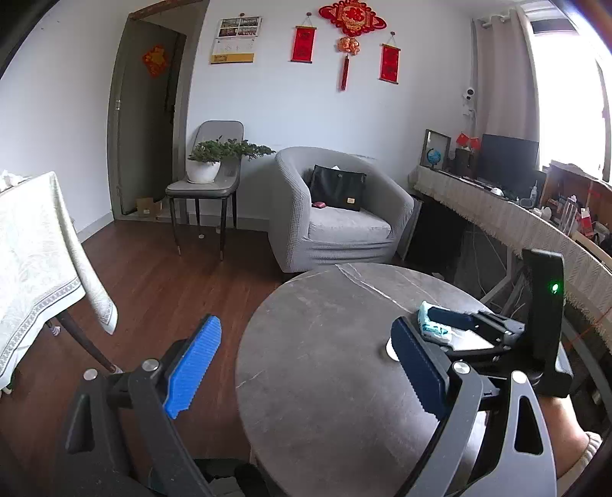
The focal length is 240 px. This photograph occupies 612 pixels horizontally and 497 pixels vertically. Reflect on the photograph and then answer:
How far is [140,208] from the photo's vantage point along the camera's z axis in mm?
1736

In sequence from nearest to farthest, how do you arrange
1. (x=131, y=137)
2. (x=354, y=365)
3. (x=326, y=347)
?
(x=354, y=365) → (x=326, y=347) → (x=131, y=137)

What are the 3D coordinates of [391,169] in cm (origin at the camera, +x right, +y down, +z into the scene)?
(63.7, -61.3, 156.9)

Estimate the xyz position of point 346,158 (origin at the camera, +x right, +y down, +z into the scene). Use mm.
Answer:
(271, -609, 1402)

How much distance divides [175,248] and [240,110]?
1.03 meters

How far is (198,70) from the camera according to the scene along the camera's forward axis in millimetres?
1174

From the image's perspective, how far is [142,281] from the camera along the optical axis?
1065 millimetres

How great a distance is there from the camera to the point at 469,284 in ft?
4.40

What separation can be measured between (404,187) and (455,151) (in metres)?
0.53

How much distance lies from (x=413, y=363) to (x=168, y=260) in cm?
148.5

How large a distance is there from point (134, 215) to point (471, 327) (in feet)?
7.92

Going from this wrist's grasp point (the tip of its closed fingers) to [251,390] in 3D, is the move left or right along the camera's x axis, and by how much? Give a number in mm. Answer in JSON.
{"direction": "left", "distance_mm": 54}

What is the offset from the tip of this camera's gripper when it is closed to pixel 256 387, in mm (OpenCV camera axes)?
(-49, 106, 83)

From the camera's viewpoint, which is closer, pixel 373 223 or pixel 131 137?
pixel 373 223

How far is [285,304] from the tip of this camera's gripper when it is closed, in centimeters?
21.5

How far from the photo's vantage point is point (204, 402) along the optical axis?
600 mm

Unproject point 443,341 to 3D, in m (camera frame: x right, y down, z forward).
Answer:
(0.207, 0.131, 0.286)

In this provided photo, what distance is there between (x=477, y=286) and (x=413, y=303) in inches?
52.34

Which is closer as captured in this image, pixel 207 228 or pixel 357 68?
pixel 357 68

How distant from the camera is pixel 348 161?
1.39 metres

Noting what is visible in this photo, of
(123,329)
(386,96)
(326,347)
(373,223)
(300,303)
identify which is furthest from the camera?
(386,96)

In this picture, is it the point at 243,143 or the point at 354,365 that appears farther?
the point at 243,143

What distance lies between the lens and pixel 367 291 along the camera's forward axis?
39.2 cm

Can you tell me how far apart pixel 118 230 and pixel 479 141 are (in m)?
3.01

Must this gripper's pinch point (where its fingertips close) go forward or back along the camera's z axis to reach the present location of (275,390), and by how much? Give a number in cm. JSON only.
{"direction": "forward", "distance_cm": 8.4}

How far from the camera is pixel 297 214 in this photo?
97.3 centimetres

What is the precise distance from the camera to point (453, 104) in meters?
1.28
